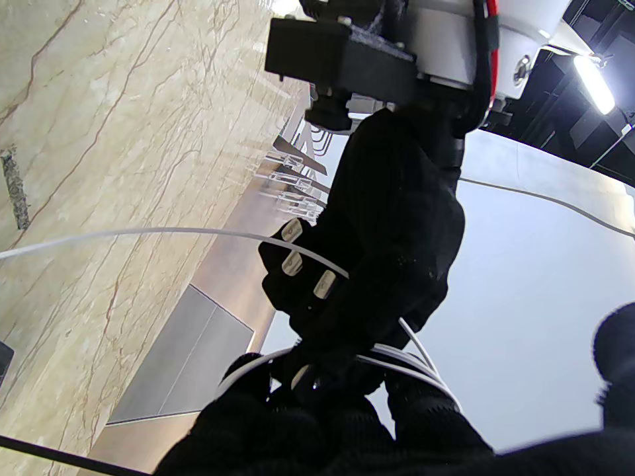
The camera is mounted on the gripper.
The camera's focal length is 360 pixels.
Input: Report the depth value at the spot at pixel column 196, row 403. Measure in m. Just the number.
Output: 0.492
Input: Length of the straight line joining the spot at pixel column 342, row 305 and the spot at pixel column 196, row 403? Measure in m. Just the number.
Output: 0.437
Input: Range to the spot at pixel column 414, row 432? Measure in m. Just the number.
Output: 0.090
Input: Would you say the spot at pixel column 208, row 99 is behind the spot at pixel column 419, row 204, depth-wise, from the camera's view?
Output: yes
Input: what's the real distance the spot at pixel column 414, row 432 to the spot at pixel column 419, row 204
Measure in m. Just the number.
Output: 0.089
